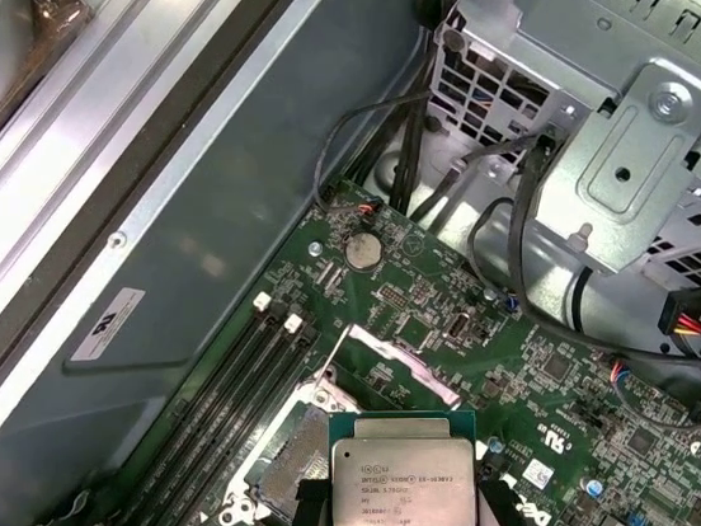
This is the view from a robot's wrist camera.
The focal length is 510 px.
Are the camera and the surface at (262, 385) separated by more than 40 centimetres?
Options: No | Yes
No
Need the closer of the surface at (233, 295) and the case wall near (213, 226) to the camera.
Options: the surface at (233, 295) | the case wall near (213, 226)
the case wall near (213, 226)
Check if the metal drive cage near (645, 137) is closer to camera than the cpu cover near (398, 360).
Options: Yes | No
Yes
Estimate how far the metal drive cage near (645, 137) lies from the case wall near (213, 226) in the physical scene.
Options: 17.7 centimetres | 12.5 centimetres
17.7 centimetres
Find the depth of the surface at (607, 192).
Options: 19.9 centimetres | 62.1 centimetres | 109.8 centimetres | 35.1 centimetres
19.9 centimetres
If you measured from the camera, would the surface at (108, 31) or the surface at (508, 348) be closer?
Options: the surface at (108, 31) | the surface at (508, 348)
the surface at (508, 348)
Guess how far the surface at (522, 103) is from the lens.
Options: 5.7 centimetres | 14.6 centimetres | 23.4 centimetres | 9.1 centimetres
23.4 centimetres
